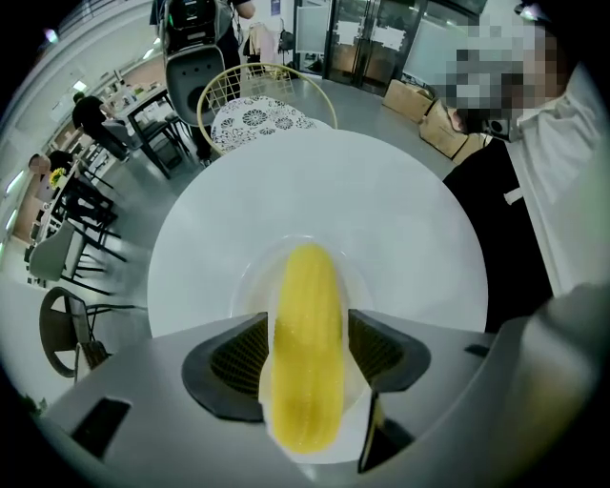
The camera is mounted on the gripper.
- please estimate depth for the plate @ [245, 279]
(Unit: centimetres) Tell me briefly.
- 13.3 centimeters or so.
- What is the true 3D distance from the plate @ [245, 279] to the spot at pixel [313, 310] (centimetres)? Tell me briefly.
- Somewhere around 7.3 centimeters.
- How far apart are the spot at pixel [275, 252] and the spot at pixel [298, 205] in real space, point to point (centimetres)? Tell me briefly.
- Somewhere around 6.3 centimeters.
- In this picture, how far from the camera is the spot at pixel [400, 207] (centimetres)? Tell me briefly.
- Roughly 17.5 centimeters from the viewpoint.
